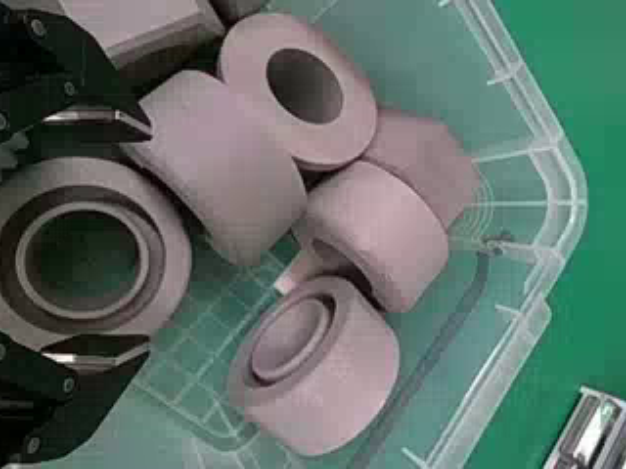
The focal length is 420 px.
Looking at the point at (325, 57) and the point at (443, 49), the one further back is the point at (325, 57).
Along the optical axis, the point at (325, 42) is offset behind the point at (233, 42) by 1.4 inches.
Looking through the camera, the point at (517, 40) is about 16.5 inches away.
The depth of the point at (503, 137) is 9.5 inches.
